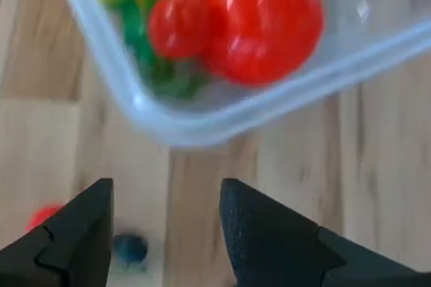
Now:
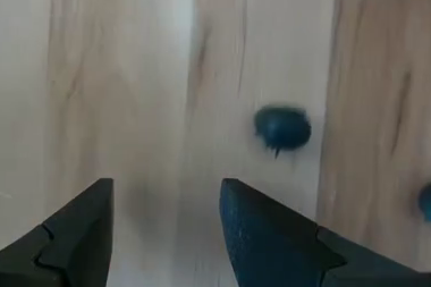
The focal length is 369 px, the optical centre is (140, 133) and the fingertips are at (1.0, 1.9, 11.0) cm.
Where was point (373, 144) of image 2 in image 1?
[200, 253]
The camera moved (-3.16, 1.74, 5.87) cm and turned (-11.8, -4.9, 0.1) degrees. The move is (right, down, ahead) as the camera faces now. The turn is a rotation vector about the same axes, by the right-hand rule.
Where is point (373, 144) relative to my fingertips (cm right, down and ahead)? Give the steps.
In image 1: (200, 253)
Lens distortion: small
Without the rotation = (200, 253) rotated by (11.8, 4.9, -0.1) degrees = (230, 174)
Parallax in x = 230 − 373 = -143 px
Pixels from centre = 230 − 140 = 90 px
Depth = (focal length × move right − pixels from centre × move ahead) ÷ parallax = (369 × (-3.16) − 90 × 5.87) ÷ (-143) = (-1166.04 − 528.3) ÷ (-143) = -1694.34 ÷ (-143) = 11.8 cm
Right of the camera = (x − centre x) × depth ÷ focal length = (373 − 140) × 11.8 ÷ 369 = 7.5 cm
Down from the camera = (y − centre y) × depth ÷ focal length = (144 − 133) × 11.8 ÷ 369 = 0.4 cm
Offset = (right, down, depth) − fingertips = (7.5, 0.4, 11.8) − (1.0, 1.9, 11.0) = (6.5, -1.5, 0.8) cm
Between the fingers? no
